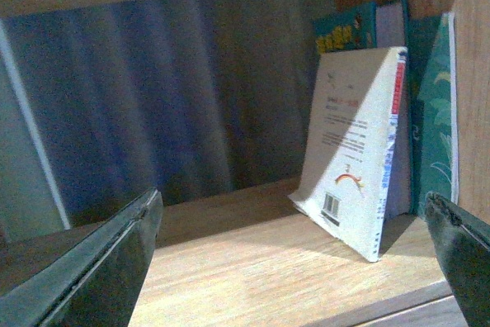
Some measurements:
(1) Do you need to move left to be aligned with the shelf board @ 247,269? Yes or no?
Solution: yes
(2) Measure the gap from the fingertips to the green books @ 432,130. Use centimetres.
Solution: ~28.1 cm
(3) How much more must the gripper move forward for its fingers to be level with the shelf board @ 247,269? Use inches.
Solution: ~5.9 in
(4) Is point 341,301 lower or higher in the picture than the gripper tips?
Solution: lower
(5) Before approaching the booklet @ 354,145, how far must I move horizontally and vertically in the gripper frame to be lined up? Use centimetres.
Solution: 8.7 cm to the right, 11.3 cm down
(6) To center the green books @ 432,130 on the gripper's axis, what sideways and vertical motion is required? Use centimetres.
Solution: 16.2 cm to the right, 9.2 cm down
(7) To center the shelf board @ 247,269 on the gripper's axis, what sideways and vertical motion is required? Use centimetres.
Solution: 2.4 cm to the left, 22.7 cm down
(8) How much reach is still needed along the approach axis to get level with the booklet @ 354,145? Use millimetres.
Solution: ~213 mm
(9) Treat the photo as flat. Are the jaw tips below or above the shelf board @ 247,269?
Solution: above
